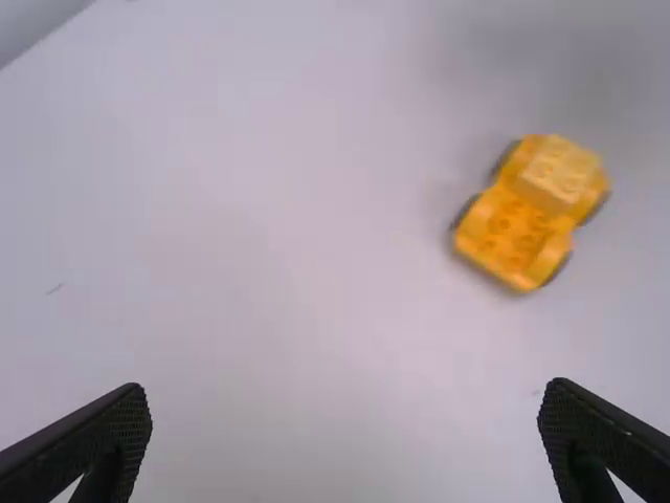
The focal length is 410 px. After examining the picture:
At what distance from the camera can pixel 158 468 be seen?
21.0 centimetres

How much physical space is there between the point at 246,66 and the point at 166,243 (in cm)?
14.9

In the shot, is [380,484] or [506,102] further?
[506,102]

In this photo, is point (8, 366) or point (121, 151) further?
point (121, 151)

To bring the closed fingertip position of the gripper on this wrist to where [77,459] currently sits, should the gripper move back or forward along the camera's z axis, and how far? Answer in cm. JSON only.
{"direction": "back", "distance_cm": 2.4}

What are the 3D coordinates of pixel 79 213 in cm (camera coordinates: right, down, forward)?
(-17.3, -2.8, 26.5)

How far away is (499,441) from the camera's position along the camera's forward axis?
21.0 cm

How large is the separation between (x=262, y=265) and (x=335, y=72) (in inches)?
6.16

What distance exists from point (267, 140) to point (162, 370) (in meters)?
0.16

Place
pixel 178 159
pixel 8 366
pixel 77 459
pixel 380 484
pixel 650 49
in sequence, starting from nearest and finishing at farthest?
pixel 77 459
pixel 380 484
pixel 8 366
pixel 178 159
pixel 650 49

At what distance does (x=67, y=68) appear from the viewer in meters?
0.31

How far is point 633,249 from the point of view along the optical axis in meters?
0.24

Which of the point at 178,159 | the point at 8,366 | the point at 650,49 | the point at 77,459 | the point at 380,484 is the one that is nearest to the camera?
the point at 77,459

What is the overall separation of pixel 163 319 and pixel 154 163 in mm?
109

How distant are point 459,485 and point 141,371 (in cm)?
18.0

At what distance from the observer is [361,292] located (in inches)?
9.45

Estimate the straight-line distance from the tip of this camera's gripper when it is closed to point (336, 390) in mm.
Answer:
132

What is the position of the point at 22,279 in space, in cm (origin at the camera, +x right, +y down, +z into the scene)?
(-19.8, 1.5, 24.9)

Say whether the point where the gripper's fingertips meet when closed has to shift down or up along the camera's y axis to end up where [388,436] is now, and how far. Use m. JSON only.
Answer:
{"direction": "down", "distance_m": 0.060}

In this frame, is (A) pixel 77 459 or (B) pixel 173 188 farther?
(B) pixel 173 188

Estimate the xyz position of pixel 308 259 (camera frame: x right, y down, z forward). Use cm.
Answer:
(-2.2, 0.2, 24.9)

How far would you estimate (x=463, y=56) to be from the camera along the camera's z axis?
303 millimetres

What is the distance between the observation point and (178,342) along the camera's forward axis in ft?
0.76

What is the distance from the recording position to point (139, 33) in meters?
0.32

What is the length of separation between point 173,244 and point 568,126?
0.28m

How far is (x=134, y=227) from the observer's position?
260 millimetres

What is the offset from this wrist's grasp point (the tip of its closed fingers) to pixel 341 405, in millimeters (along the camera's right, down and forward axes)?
(-2, 46, 124)
